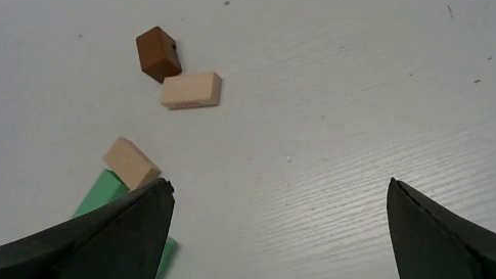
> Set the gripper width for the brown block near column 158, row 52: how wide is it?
That'd be about 3.6 centimeters.
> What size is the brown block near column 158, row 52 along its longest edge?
close to 5.2 centimeters
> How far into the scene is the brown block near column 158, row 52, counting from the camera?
I'd say 40.4 centimeters.
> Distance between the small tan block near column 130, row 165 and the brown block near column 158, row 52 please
My estimate is 11.6 centimeters.
